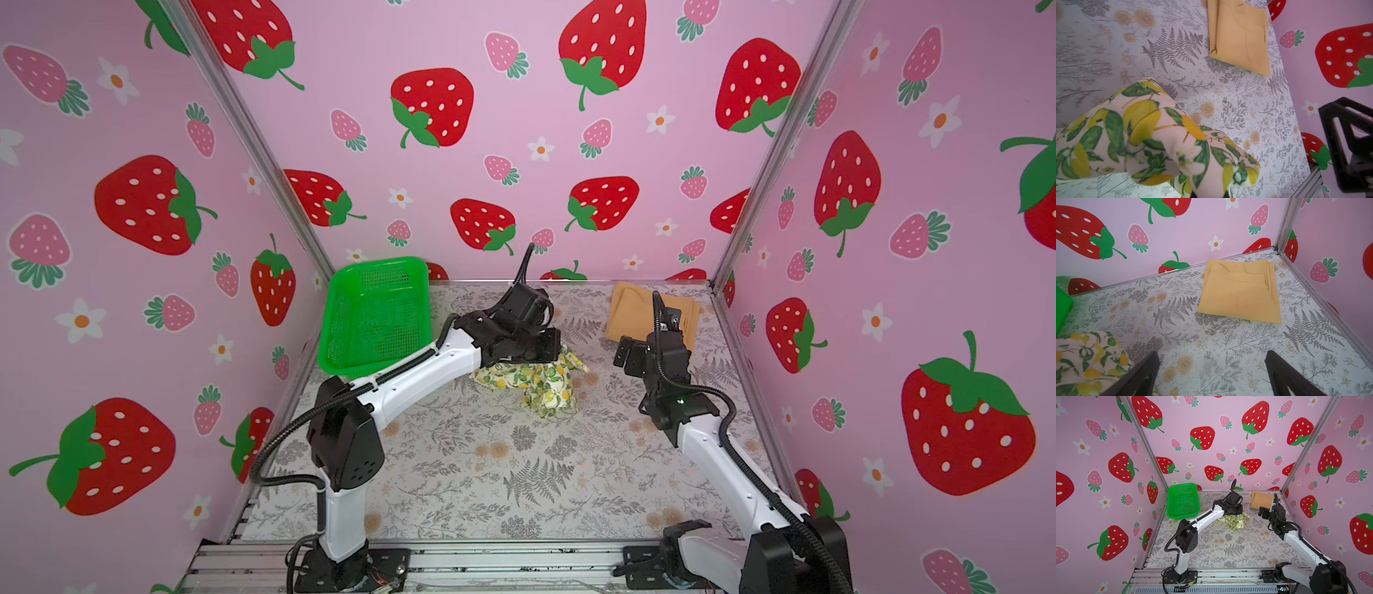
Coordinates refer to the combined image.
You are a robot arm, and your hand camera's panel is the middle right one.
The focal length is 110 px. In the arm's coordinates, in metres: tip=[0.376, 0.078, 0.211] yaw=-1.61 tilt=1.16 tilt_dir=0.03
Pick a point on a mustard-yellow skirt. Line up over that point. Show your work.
Mustard-yellow skirt: pixel (1239, 290)
Going straight down, the gripper lands at: (1227, 380)
Offset right in the picture: about 0.057 m
Offset up in the picture: about 0.215 m
Picture right, in the arm's axes = (cos(yaw), sin(yaw)) = (cos(-1.61), sin(-1.61)) = (-0.039, -0.999)
Picture up, in the arm's axes = (-sin(yaw), cos(yaw)) = (0.999, -0.039)
Move = offset right * picture right + offset up * picture up = 0.057 * (-0.039, -0.999) + 0.215 * (0.999, -0.039) = (0.213, -0.065) m
Goal = tip + move = (0.376, 0.078) + (0.213, -0.065) = (0.589, 0.013) m
Length of the move = sqrt(0.213^2 + (-0.065)^2) = 0.223 m
Lined up already (within 0.02 m)? 0.223 >= 0.02, so no
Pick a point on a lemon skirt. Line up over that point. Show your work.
Lemon skirt: pixel (1086, 361)
Going straight down, the gripper lands at: (1227, 380)
Offset right in the picture: about -0.170 m
Offset up in the picture: about 0.007 m
Picture right, in the arm's axes = (cos(yaw), sin(yaw)) = (cos(-1.61), sin(-1.61)) = (-0.039, -0.999)
Picture up, in the arm's axes = (-sin(yaw), cos(yaw)) = (0.999, -0.039)
Move = offset right * picture right + offset up * picture up = -0.170 * (-0.039, -0.999) + 0.007 * (0.999, -0.039) = (0.014, 0.170) m
Goal = tip + move = (0.376, 0.078) + (0.014, 0.170) = (0.390, 0.248) m
Length of the move = sqrt(0.014^2 + 0.170^2) = 0.171 m
Lined up already (within 0.02 m)? 0.171 >= 0.02, so no
